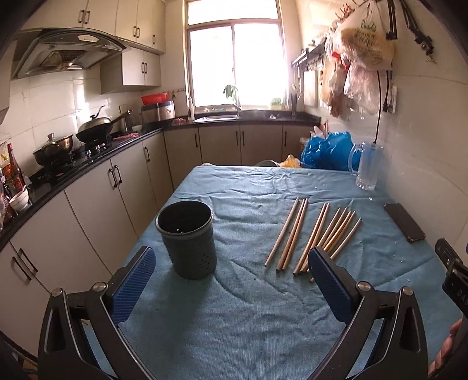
Judging by the image, how wide do you think the dark perforated utensil holder is? I need it in mm. Answer in JSON. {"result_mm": 69}
